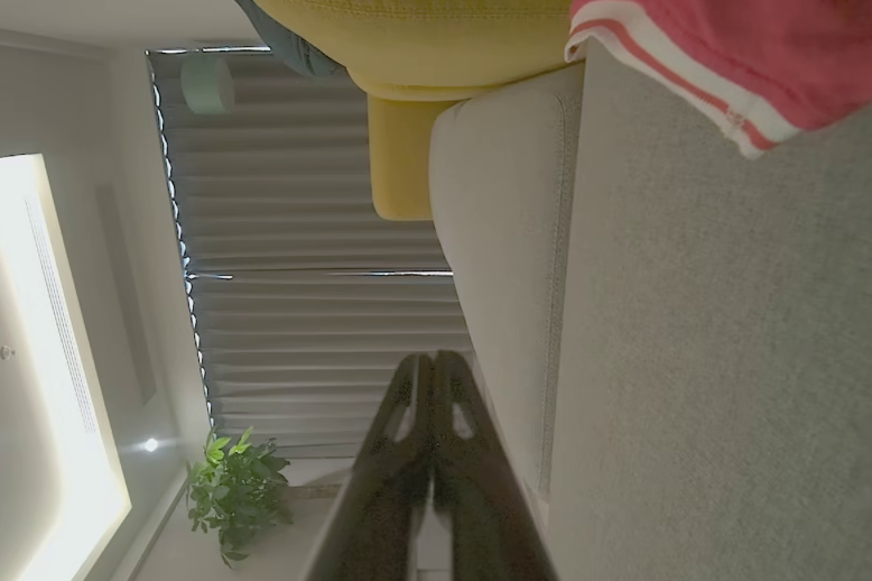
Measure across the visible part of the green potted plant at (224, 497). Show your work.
Physical size ≈ 73.3 cm
Edges: (191, 524), (277, 456)
Size in the image = √((277 − 191)² + (524 − 456)²) = 110 px
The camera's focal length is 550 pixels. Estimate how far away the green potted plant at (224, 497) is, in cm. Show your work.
Depth = focal length × physical size / size in the image = 550 × 73.3 / 110 = 366.5 cm
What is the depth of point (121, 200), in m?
3.63
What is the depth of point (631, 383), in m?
0.28
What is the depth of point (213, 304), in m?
3.97
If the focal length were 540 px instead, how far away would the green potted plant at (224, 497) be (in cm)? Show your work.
Depth = focal length × physical size / size in the image = 540 × 73.3 / 110 = 359.8 cm
